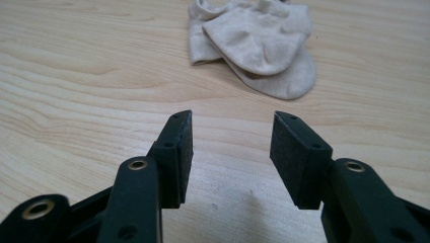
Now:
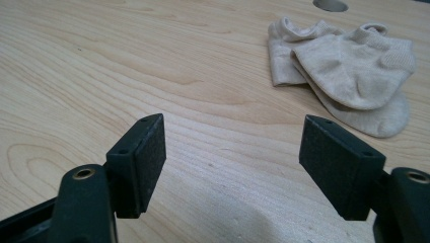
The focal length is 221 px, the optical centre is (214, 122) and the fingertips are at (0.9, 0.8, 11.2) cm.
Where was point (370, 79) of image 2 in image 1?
[273, 45]
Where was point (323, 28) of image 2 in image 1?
[235, 4]
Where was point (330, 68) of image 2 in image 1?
[238, 39]
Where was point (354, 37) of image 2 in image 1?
[259, 8]
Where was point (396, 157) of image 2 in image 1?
[303, 115]
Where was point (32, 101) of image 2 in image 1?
out of view
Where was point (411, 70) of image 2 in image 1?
[307, 32]
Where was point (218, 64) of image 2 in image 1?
[137, 50]
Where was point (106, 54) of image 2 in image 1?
[15, 53]
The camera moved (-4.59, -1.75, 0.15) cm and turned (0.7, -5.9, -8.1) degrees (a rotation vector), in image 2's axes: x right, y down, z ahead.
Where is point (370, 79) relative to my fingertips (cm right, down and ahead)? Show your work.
Same point in image 1: (273, 45)
Lens distortion: small
Without the rotation = (273, 45) rotated by (-0.7, 5.9, 8.1) degrees = (308, 56)
Parallax in x = 308 - 370 = -62 px
Pixels from centre = 308 - 214 = 94 px
Depth = (focal length * move right - pixels from centre * move ahead) / parallax = (221 * (-4.59) - 94 * 0.15) / (-62) = (-1014.39 - 14.1) / (-62) = -1028.49 / (-62) = 16.6 cm
Right of the camera ~ 11.9 cm
Down from the camera ~ -3.3 cm
From the fingertips = (right, down, depth) - fingertips = (11.9, -3.3, 16.6) - (0.9, 0.8, 11.2) = (11.0, -4.1, 5.4) cm
Would the fingertips close on that exact spot? no
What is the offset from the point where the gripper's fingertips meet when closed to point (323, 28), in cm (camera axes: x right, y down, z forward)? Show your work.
Same point in image 1: (235, 4)
Lens distortion: small
Without the rotation = (235, 4) rotated by (-0.7, 5.9, 8.1) degrees = (275, 11)
Parallax in x = 275 - 323 = -48 px
Pixels from centre = 275 - 214 = 61 px
Depth = (focal length * move right - pixels from centre * move ahead) / parallax = (221 * (-4.59) - 61 * 0.15) / (-48) = (-1014.39 - 9.15) / (-48) = -1023.54 / (-48) = 21.3 cm
Right of the camera ~ 10.7 cm
Down from the camera ~ -9.1 cm
From the fingertips = (right, down, depth) - fingertips = (10.7, -9.1, 21.3) - (0.9, 0.8, 11.2) = (9.8, -9.9, 10.1) cm
Would the fingertips close on that exact spot? no
